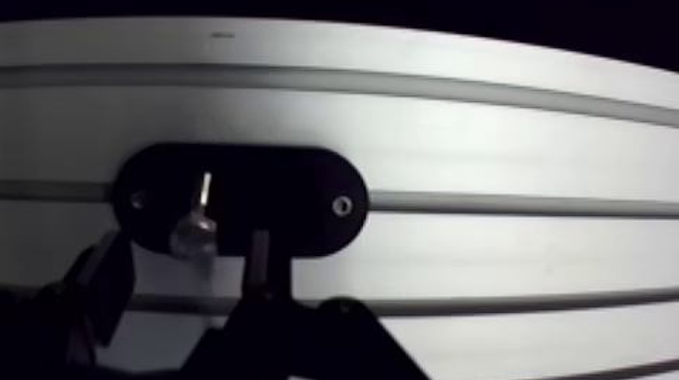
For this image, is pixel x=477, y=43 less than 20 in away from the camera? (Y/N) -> Y
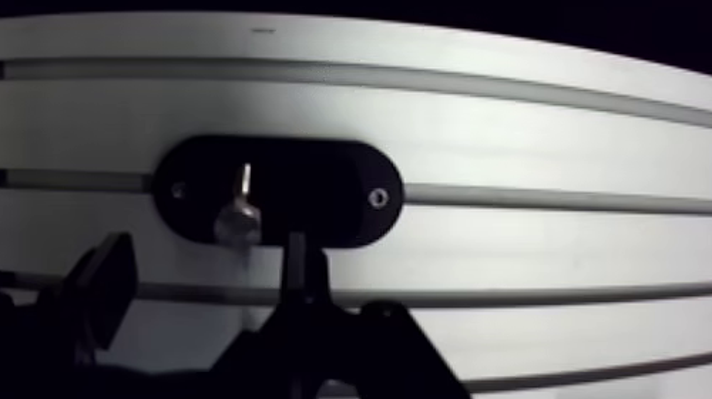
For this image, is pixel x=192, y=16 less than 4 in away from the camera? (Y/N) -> N
